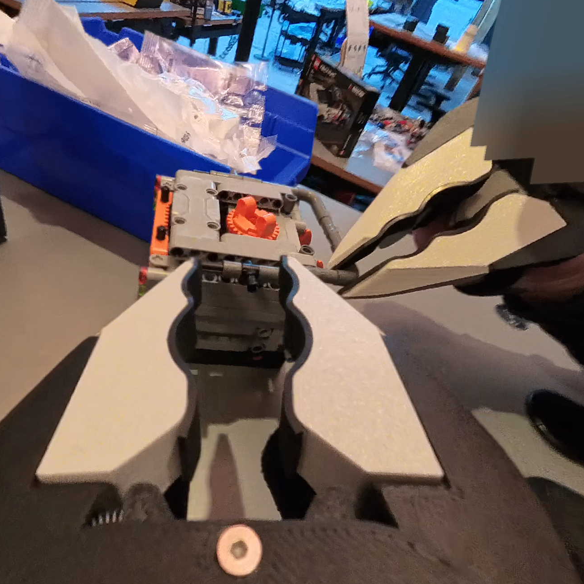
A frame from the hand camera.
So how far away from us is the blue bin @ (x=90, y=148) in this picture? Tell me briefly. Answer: Maybe 256 mm.
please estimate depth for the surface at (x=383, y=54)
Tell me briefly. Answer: 5042 mm from the camera.
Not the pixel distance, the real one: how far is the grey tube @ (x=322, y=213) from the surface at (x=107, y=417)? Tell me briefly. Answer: roughly 166 mm
